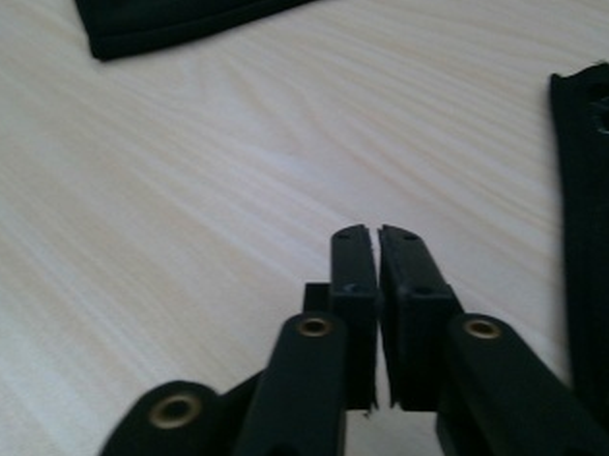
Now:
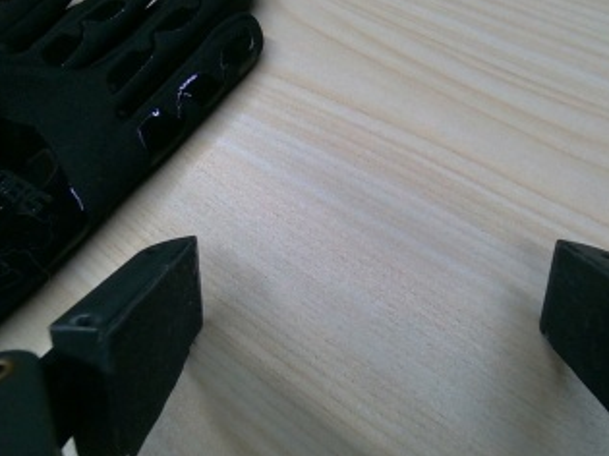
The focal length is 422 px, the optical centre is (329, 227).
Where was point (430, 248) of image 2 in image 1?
hidden
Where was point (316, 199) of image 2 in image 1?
hidden
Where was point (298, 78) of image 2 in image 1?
[328, 197]
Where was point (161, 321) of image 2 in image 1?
on the gripper
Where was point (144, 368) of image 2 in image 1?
on the gripper
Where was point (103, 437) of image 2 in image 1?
on the gripper
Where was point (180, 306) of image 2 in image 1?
on the gripper
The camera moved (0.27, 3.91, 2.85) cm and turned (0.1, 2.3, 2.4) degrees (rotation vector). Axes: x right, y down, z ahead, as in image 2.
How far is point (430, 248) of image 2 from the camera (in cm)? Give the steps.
Match in image 1: hidden, so can't triangulate
Estimated depth ≈ 11.3 cm
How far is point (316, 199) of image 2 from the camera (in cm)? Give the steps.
Match in image 1: hidden, so can't triangulate
Estimated depth ≈ 12.0 cm
